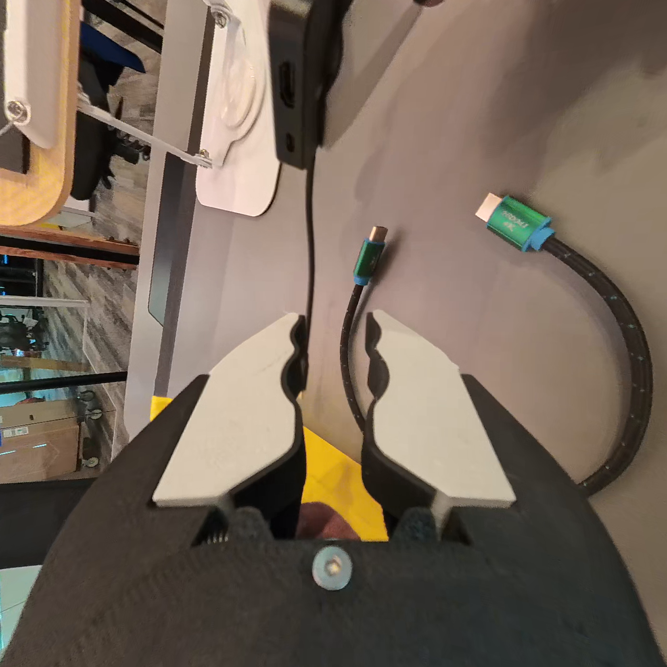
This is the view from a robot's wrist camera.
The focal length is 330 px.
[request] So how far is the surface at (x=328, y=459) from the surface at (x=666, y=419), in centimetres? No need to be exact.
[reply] The Euclidean distance from the surface at (x=328, y=459) to the surface at (x=666, y=419) measures 20 centimetres.
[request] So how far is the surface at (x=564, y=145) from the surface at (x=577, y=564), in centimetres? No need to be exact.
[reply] The Euclidean distance from the surface at (x=564, y=145) to the surface at (x=577, y=564) measures 19 centimetres.
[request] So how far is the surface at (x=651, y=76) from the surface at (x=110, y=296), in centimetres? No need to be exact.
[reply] The Euclidean distance from the surface at (x=651, y=76) to the surface at (x=110, y=296) measures 367 centimetres.
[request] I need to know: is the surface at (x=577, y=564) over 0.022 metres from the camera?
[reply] Yep
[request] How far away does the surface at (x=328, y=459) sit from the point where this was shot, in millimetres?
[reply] Relative to the camera, the surface at (x=328, y=459) sits at a depth of 253 millimetres.
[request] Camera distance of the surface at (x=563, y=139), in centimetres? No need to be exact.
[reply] The camera sees the surface at (x=563, y=139) at a depth of 17 centimetres.
